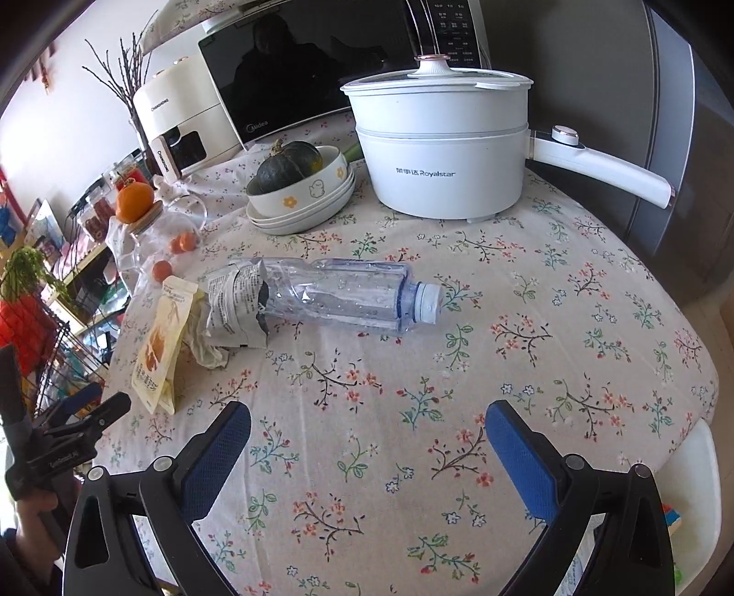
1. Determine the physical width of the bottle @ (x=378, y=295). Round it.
5 cm
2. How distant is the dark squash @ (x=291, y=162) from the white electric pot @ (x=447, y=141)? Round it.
20 cm
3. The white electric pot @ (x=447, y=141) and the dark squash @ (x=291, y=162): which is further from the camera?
the dark squash
